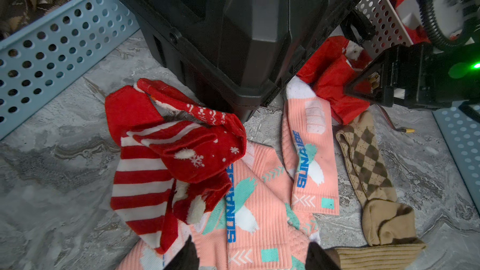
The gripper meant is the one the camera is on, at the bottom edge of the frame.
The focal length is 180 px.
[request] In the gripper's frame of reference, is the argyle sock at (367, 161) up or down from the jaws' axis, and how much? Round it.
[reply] 0.07 m down
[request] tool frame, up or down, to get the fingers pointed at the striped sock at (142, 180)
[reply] down
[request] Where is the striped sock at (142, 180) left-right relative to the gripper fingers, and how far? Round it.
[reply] 0.14 m left
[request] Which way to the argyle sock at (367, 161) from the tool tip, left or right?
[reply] right
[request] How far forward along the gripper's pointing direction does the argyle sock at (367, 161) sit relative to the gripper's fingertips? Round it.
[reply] 0.22 m
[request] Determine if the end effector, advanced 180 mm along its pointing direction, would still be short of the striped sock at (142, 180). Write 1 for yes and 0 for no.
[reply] 0
